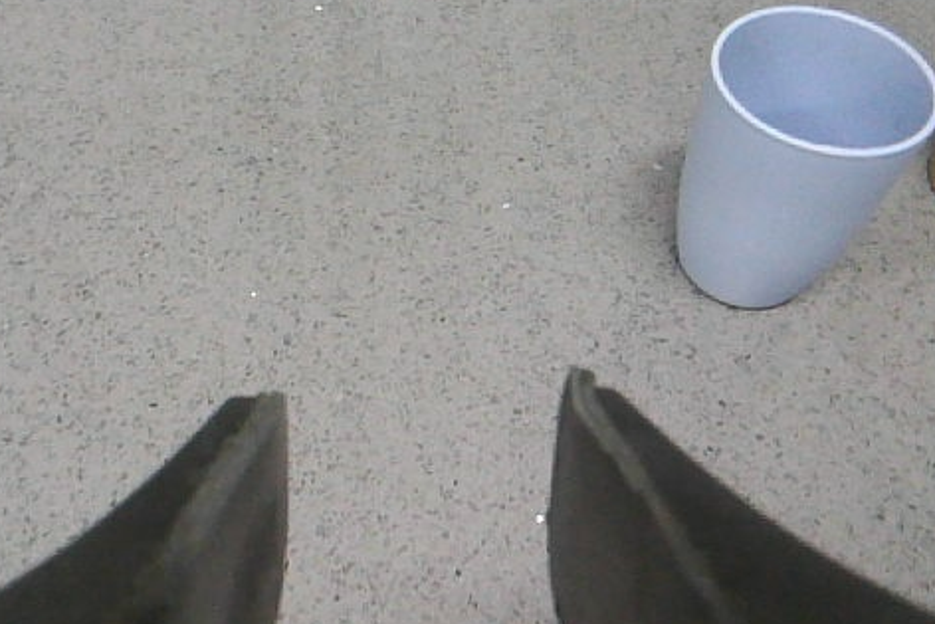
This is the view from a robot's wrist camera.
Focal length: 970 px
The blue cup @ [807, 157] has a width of 76 mm.
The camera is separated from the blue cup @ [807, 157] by 315 mm.
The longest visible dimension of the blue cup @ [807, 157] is 117 mm.
